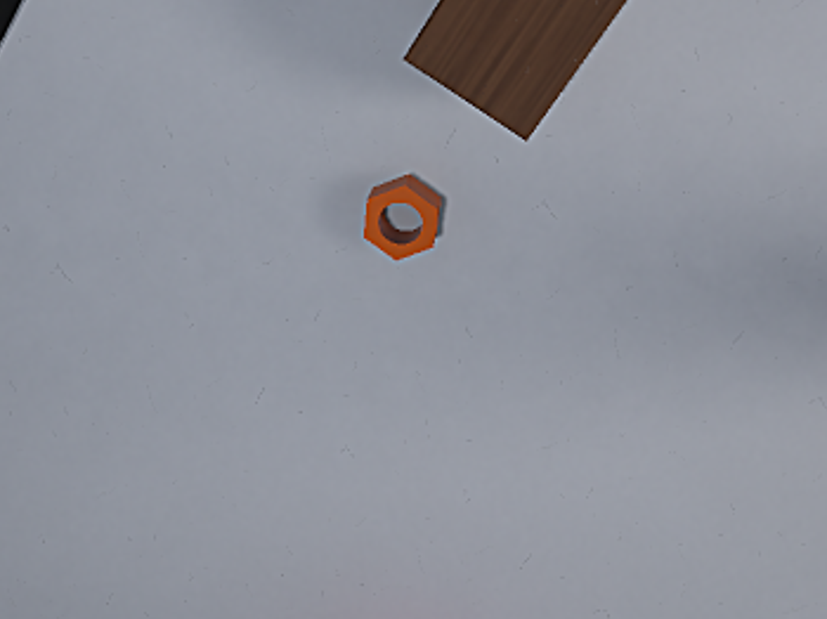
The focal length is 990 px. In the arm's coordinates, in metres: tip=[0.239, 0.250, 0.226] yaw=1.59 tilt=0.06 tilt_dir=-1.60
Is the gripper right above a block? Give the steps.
Block: at (518, 20)
Where the gripper would land: (490, 22)
Error right in the picture ≈ 0.011 m
Error up in the picture ≈ 0.002 m
Picture right, in the arm's axes = (cos(yaw), sin(yaw)) = (cos(1.59), sin(1.59)) = (-0.019, 1.000)
Picture up, in the arm's axes = (-sin(yaw), cos(yaw)) = (-1.000, -0.019)
Move = error right · picture right + error up · picture up = 0.011 · (-0.019, 1.000) + 0.002 · (-1.000, -0.019) = (-0.002, 0.011) m
Goal = tip + move = (0.239, 0.250) + (-0.002, 0.011) = (0.237, 0.261) m
Distance to move = √((-0.002)² + 0.011²) = 0.011 m
Lined up (within 0.02 m)? 0.011 < 0.02, so yes
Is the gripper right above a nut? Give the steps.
Nut: at (393, 237)
Where the gripper would land: (490, 22)
Error right in the picture ≈ -0.044 m
Error up in the picture ≈ -0.108 m
Picture right, in the arm's axes = (cos(yaw), sin(yaw)) = (cos(1.59), sin(1.59)) = (-0.019, 1.000)
Picture up, in the arm's axes = (-sin(yaw), cos(yaw)) = (-1.000, -0.019)
Move = error right · picture right + error up · picture up = -0.044 · (-0.019, 1.000) + (-0.108) · (-1.000, -0.019) = (0.109, -0.042) m
Goal = tip + move = (0.239, 0.250) + (0.109, -0.042) = (0.348, 0.208) m
Distance to move = √(0.109² + (-0.042)²) = 0.117 m
Lined up (within 0.02 m)? 0.117 ≥ 0.02, so no
